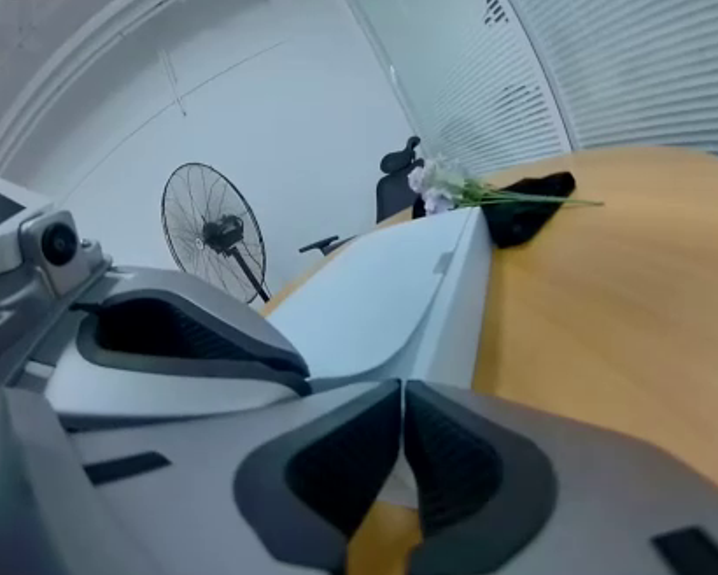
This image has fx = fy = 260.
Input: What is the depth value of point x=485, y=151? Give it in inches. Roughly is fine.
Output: Approximately 37 in.
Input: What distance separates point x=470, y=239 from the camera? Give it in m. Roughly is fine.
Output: Approximately 0.23 m.
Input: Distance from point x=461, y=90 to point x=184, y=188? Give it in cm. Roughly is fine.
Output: Approximately 141 cm.
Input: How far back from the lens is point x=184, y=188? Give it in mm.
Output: Approximately 1220 mm.
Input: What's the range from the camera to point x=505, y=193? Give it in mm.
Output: Approximately 354 mm.
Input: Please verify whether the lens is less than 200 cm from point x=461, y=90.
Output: Yes.
